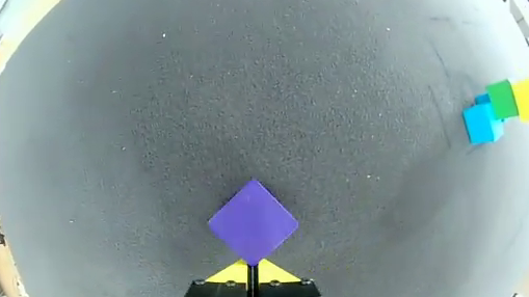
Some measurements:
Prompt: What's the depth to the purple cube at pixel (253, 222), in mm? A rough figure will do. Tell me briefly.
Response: 96 mm, roughly.

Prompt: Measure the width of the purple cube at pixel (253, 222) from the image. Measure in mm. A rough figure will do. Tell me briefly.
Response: It's about 31 mm across.

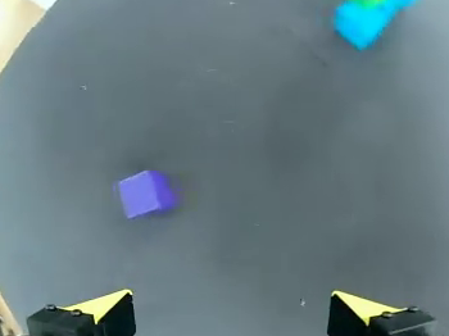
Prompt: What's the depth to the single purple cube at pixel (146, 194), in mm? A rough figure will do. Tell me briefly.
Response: 191 mm, roughly.

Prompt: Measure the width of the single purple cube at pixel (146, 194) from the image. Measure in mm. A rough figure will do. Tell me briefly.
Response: It's about 41 mm across.

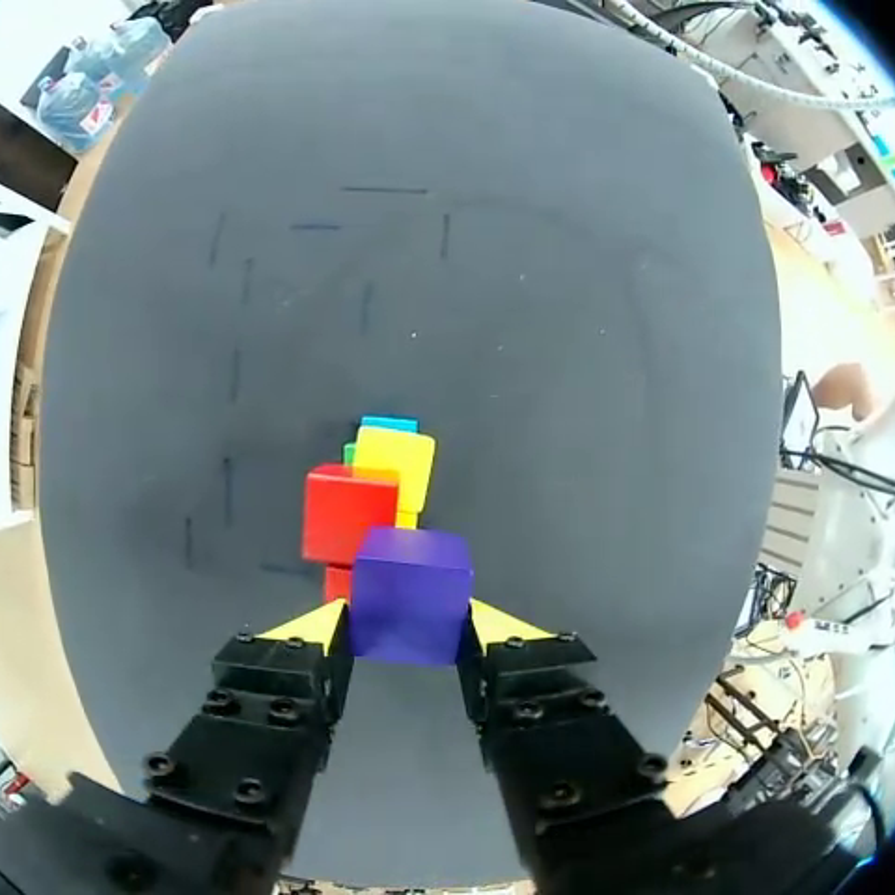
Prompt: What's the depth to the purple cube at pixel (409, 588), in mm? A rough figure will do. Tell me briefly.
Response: 96 mm, roughly.

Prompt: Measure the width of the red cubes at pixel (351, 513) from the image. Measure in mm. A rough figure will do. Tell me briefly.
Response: It's about 30 mm across.

